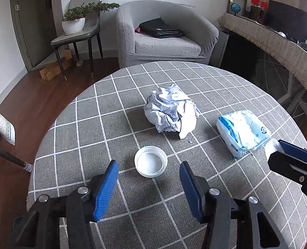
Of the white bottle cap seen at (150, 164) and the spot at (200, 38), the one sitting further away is the spot at (200, 38).
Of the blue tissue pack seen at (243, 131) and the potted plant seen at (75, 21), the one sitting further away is the potted plant.
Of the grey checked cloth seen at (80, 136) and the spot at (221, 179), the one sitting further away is the grey checked cloth seen at (80, 136).
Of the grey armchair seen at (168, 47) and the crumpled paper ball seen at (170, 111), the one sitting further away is the grey armchair.
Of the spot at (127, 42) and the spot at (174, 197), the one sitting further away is the spot at (127, 42).
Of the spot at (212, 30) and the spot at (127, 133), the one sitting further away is the spot at (212, 30).
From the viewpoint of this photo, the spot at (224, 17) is 103.9 centimetres away.
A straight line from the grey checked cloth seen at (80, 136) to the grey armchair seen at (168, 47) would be 88.8 centimetres long.
